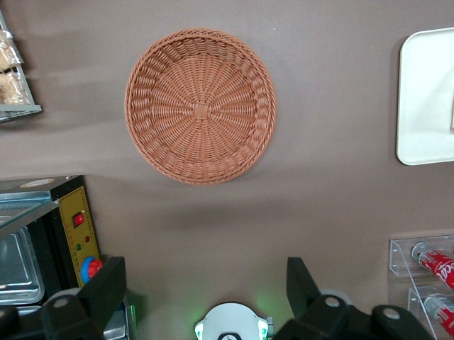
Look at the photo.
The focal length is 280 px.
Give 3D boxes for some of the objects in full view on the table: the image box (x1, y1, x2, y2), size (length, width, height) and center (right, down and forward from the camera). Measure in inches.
1. round wicker basket: [125, 28, 277, 185]; [11.2, 11.1, 2.2]; [-2.0, -4.6, 21.8] in

